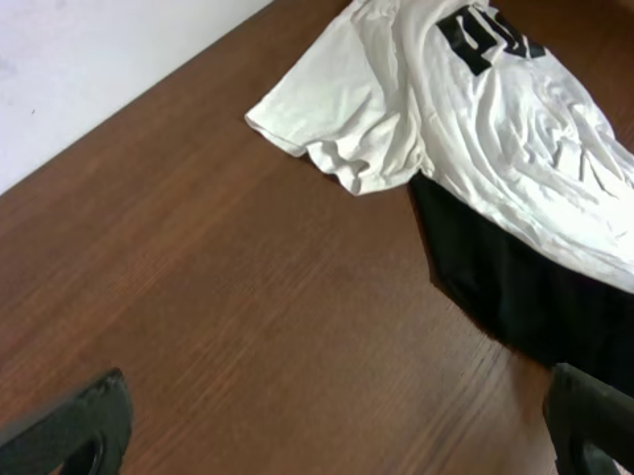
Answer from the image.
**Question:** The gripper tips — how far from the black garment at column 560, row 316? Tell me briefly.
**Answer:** About 334 millimetres from the black garment at column 560, row 316.

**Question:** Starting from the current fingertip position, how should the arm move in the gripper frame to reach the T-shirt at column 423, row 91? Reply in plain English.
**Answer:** Looks like 84 millimetres to the right, 14 millimetres up and 390 millimetres forward.

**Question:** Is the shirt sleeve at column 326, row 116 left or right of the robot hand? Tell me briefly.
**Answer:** Left, that's it.

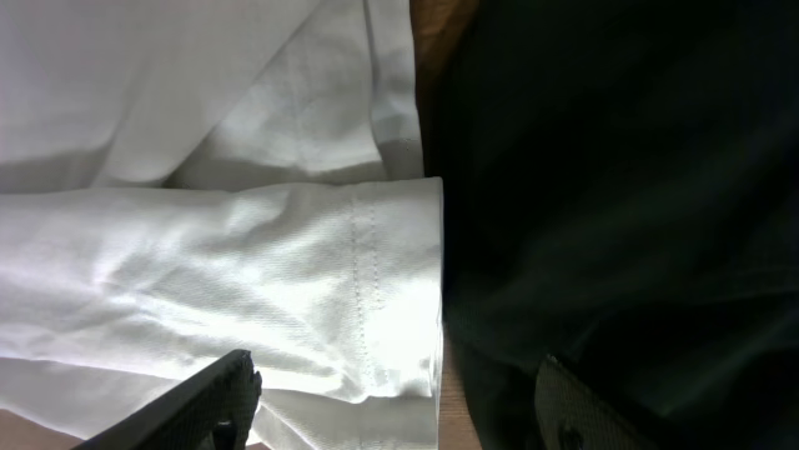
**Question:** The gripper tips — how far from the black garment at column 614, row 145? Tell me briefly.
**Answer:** About 80 millimetres from the black garment at column 614, row 145.

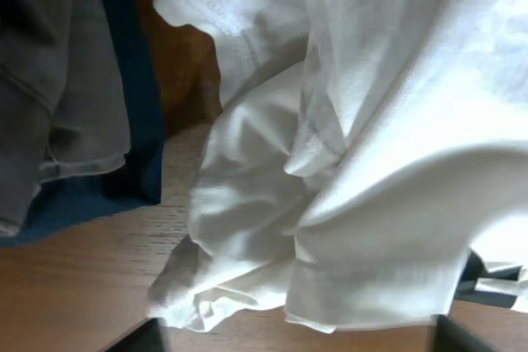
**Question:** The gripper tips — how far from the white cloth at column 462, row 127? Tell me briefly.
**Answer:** About 79 millimetres from the white cloth at column 462, row 127.

